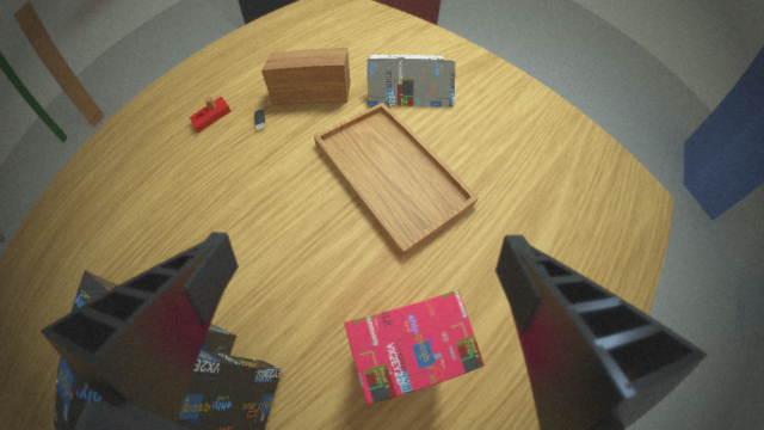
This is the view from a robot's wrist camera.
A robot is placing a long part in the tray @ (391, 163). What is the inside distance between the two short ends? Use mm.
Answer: about 185 mm
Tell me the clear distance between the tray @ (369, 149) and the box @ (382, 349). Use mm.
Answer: about 69 mm
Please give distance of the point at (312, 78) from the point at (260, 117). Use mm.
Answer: about 99 mm
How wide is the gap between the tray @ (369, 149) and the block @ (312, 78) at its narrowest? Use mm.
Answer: about 46 mm
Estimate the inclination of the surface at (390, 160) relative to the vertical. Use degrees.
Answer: about 90 deg
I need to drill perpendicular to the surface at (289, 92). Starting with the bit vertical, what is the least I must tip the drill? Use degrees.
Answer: about 90 deg
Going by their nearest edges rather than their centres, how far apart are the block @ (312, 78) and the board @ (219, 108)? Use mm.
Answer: about 77 mm
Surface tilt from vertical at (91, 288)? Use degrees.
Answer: about 90 deg
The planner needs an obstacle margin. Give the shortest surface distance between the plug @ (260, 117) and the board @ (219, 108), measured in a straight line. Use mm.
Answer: about 54 mm
